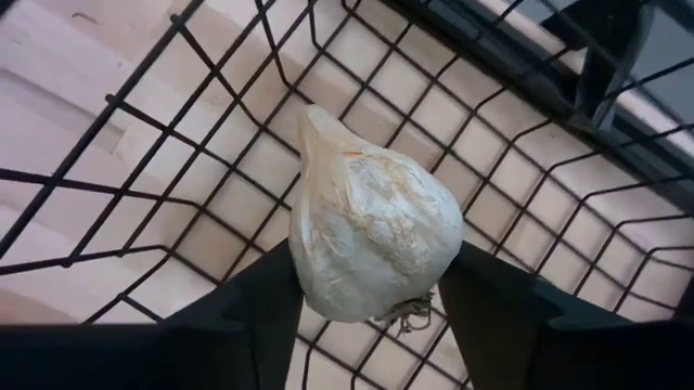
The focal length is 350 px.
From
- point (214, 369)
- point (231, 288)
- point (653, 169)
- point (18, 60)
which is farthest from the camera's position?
point (653, 169)

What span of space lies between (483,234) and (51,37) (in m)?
0.236

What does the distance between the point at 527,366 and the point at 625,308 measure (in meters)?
0.200

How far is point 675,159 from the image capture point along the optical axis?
191 mm

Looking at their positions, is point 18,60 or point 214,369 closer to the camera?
point 214,369

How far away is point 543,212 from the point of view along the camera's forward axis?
0.200m

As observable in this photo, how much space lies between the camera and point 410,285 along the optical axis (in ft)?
0.268

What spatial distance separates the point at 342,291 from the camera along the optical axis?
0.081 meters

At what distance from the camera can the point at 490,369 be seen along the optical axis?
0.075 meters

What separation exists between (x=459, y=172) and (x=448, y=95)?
0.138 feet

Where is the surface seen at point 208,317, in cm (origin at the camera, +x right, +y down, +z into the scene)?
(-2.3, 2.1, 5.9)

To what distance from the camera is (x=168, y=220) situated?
0.562ft

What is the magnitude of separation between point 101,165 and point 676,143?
298 millimetres

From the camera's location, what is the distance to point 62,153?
16.4 cm

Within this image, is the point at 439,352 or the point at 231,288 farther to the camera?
the point at 439,352

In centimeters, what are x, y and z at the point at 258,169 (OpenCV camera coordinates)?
(-4.3, -1.2, 17.7)

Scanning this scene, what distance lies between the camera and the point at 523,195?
19.8 cm
